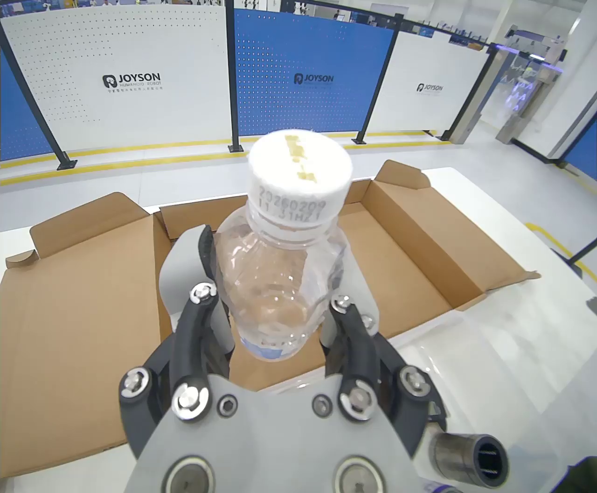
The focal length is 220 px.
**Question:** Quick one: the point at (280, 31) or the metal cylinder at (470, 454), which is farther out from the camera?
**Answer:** point at (280, 31)

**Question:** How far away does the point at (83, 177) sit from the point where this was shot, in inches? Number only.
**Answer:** 68.2

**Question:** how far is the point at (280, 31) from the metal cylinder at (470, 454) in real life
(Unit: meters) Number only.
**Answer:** 2.401

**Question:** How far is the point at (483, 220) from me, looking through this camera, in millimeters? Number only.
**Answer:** 584

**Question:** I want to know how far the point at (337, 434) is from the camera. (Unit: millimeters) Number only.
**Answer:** 53

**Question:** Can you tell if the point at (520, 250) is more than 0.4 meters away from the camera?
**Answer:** yes

